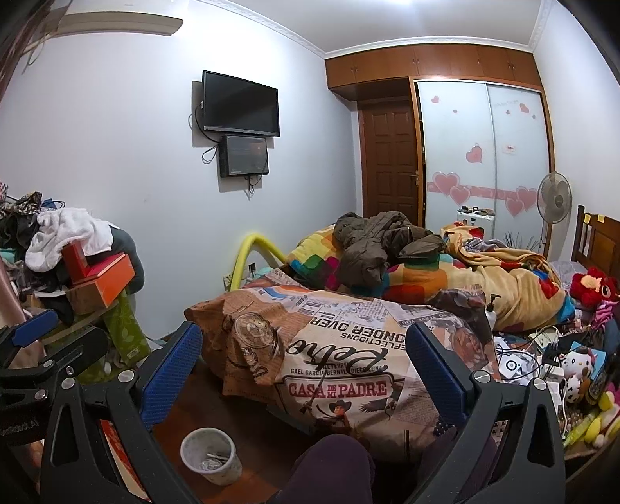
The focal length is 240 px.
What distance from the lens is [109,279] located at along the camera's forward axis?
0.56 m

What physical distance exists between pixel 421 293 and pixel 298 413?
1.951ft

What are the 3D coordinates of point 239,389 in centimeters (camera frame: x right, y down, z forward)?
(-21.0, 41.0, 61.7)

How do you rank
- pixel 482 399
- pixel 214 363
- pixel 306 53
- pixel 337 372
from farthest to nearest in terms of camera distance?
1. pixel 306 53
2. pixel 214 363
3. pixel 337 372
4. pixel 482 399

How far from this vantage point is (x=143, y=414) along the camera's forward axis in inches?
2.32

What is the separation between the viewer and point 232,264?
5.394 ft

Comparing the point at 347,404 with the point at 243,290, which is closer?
the point at 347,404

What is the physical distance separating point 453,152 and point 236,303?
2.34 m

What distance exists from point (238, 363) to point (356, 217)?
885 mm

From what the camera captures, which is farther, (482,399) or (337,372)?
(337,372)

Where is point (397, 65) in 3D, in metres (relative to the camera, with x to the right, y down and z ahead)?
(0.960, -2.008, 1.891)

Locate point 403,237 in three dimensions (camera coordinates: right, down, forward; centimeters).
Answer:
(39.2, -6.1, 95.4)

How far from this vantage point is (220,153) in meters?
1.41

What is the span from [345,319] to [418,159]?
207.9cm

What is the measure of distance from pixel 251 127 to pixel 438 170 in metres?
1.79

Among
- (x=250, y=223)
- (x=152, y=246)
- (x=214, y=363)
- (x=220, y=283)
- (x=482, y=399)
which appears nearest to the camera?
(x=482, y=399)

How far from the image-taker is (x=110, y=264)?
587mm

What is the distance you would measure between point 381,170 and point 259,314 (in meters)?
2.83

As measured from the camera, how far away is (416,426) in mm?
391

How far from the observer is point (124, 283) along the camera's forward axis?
25.85 inches

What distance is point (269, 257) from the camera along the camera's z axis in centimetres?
196.2

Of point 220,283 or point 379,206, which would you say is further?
point 379,206

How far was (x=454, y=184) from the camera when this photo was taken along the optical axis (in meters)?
2.02
